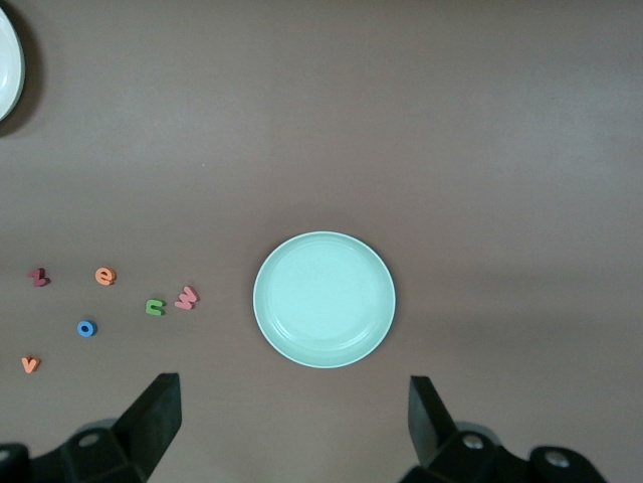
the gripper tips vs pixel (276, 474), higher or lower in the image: higher
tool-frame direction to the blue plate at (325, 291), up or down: down
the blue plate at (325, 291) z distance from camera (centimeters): 56
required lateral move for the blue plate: right
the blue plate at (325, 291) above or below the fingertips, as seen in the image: above
